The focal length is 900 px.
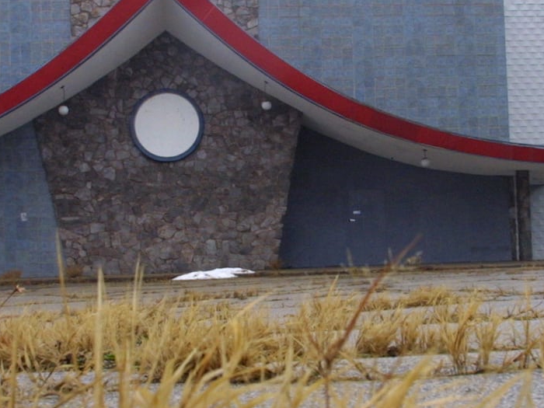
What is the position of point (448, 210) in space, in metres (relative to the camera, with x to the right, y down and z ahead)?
(4.21, 0.17, 21.38)

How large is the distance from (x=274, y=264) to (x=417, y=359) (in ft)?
49.4

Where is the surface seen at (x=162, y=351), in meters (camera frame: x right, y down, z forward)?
(-0.36, 0.48, 2.94)

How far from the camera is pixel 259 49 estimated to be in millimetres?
16840

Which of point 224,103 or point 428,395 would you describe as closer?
point 428,395

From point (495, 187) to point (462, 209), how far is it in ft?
3.25

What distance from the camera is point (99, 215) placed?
731 inches

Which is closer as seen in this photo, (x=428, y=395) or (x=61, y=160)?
(x=428, y=395)

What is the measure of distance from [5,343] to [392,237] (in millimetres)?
18284

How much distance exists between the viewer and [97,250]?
60.7 ft

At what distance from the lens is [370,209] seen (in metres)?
21.4

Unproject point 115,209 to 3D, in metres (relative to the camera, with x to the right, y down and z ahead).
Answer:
(-3.18, 0.12, 18.56)

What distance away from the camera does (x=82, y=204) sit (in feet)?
61.0

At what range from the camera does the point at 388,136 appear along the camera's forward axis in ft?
58.9

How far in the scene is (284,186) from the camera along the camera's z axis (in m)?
18.6

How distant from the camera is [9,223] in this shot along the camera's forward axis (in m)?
19.6

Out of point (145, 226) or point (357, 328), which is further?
point (145, 226)

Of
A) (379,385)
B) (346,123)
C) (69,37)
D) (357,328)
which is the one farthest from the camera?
(69,37)

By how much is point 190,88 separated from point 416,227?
6461 millimetres

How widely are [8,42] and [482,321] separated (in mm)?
19258

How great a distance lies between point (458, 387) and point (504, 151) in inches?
644

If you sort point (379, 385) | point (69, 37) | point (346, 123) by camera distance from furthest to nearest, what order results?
point (69, 37), point (346, 123), point (379, 385)

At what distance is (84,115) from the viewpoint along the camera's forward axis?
1866 centimetres
